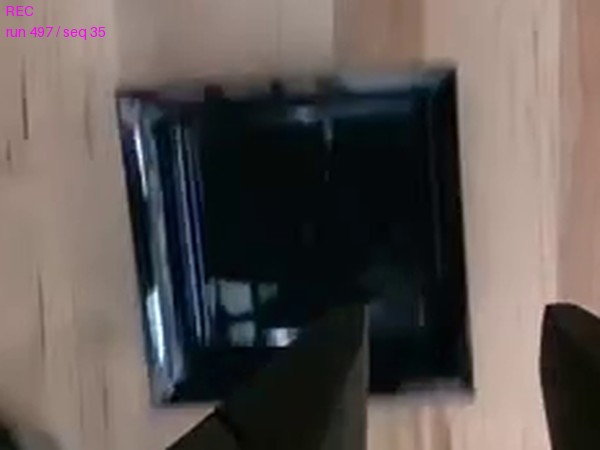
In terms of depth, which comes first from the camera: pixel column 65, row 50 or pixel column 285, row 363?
pixel column 285, row 363
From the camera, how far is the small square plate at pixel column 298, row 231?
0.172 m
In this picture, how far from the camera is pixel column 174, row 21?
0.171 m
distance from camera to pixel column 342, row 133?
0.167 m
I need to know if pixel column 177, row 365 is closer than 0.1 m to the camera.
no
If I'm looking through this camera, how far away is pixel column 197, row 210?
0.175 m
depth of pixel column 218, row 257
0.176 m
